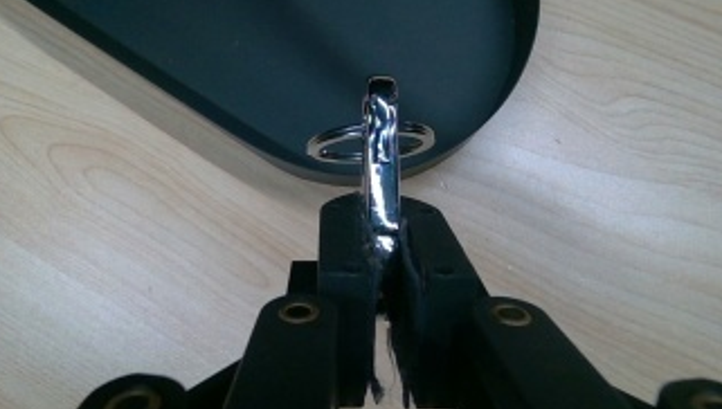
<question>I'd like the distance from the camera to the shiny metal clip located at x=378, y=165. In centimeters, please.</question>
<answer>8.7 centimeters</answer>
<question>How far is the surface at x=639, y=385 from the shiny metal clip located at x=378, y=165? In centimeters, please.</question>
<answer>19.4 centimeters</answer>
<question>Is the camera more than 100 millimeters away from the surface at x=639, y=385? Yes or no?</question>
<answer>Yes</answer>
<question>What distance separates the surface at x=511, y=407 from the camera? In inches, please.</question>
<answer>2.4 inches</answer>
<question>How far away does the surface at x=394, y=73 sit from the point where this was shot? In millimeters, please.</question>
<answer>231 millimeters</answer>
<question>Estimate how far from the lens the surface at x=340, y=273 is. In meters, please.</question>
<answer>0.078 meters</answer>
